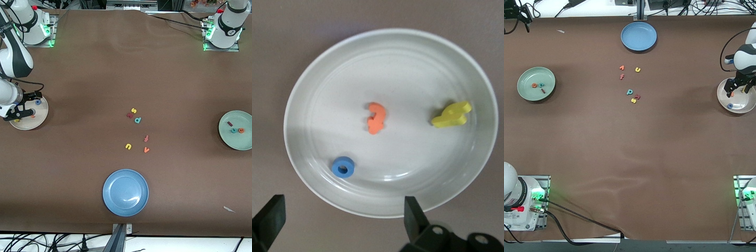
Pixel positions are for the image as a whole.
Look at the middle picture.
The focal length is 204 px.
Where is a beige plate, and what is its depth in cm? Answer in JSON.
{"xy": [417, 79], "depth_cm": 18.5}
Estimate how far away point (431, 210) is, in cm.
26.1
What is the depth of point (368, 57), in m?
0.177
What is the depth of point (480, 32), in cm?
17.2
